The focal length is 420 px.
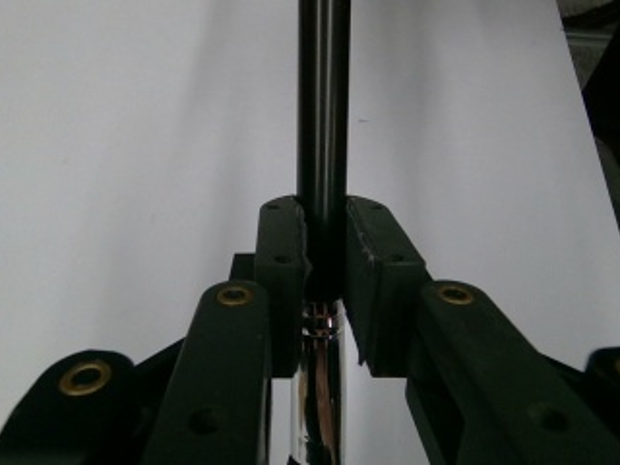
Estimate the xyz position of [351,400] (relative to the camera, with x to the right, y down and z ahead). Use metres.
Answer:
(0.016, 0.066, 0.167)

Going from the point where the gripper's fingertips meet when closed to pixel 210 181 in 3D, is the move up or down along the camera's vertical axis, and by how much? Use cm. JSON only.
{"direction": "up", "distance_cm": 2.7}

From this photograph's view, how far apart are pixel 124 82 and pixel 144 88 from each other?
1.2 cm

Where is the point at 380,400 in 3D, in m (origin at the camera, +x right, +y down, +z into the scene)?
(0.028, 0.066, 0.167)

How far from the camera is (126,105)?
0.223m

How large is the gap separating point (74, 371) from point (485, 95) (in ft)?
0.781

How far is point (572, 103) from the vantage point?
23.5 cm

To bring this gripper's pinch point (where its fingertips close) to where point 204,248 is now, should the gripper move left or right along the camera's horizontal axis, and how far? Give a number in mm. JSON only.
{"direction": "left", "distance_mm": 54}

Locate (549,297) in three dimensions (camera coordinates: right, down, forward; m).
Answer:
(0.105, 0.029, 0.188)

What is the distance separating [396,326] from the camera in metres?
0.080

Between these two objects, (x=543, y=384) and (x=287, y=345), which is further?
(x=287, y=345)

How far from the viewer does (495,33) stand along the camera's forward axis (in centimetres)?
25.5

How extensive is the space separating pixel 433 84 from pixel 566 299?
0.426 ft

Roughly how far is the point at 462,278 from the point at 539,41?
163 millimetres

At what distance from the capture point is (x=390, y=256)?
0.078m

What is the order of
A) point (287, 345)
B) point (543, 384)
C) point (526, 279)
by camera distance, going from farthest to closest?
point (526, 279) > point (287, 345) > point (543, 384)

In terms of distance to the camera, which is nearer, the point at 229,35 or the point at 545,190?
the point at 545,190

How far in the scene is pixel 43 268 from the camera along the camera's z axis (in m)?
0.183

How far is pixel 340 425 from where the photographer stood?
3.86 inches

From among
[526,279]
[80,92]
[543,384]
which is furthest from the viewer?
[80,92]

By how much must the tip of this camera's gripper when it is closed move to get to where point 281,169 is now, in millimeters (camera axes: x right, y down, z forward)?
(-19, -33, 98)

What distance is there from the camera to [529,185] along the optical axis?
212mm

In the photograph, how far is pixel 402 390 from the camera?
6.65 inches

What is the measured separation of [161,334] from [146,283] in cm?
2.4

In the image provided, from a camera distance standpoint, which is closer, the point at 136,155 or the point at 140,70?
the point at 136,155

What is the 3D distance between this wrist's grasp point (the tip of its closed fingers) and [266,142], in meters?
0.118

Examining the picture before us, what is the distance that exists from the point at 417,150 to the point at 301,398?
0.512ft
